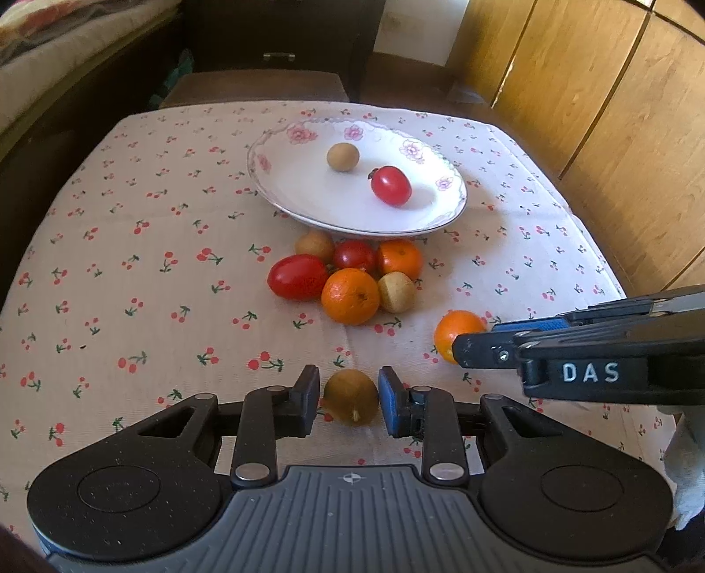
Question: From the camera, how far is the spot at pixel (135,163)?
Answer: approximately 10.2 inches

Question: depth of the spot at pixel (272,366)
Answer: approximately 7.1 inches

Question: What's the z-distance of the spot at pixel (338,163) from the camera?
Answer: approximately 10.9 inches

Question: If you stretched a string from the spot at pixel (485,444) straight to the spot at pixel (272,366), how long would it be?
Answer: approximately 5.0 inches

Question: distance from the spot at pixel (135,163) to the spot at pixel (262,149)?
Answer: approximately 5.6 inches

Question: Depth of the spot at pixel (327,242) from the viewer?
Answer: approximately 8.3 inches

